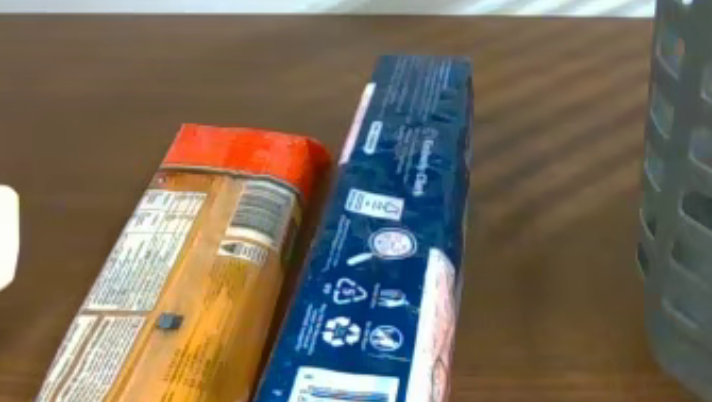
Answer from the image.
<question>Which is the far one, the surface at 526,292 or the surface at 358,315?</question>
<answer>the surface at 526,292</answer>
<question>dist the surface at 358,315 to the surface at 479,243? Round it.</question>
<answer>15 cm</answer>
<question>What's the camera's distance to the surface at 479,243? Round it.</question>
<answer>36 cm</answer>
